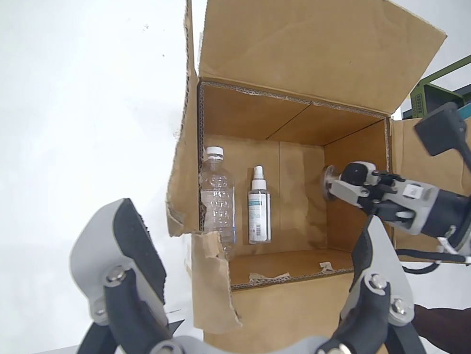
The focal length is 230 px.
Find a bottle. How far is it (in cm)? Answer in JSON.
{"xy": [260, 215], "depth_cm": 40.1}
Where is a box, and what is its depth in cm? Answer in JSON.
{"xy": [309, 62], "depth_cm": 25.9}
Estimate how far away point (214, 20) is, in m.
0.206
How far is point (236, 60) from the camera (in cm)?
24.3
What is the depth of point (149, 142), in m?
0.371
